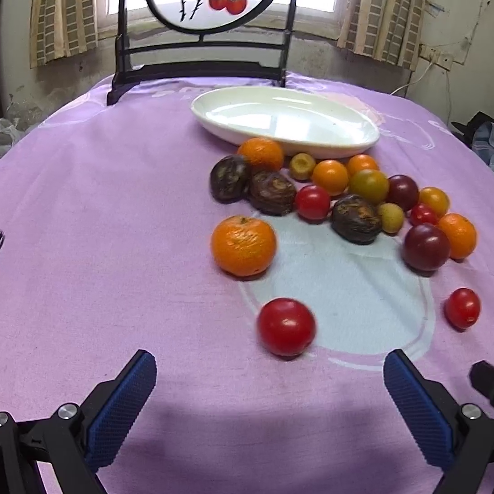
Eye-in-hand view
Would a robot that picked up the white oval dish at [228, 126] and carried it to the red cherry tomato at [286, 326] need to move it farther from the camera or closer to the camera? closer
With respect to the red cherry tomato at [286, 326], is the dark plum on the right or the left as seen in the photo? right
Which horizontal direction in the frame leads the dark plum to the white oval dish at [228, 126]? left
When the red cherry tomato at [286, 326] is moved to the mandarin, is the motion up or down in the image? up
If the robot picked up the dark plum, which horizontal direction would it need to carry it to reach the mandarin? left
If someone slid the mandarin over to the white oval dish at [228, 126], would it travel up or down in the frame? up
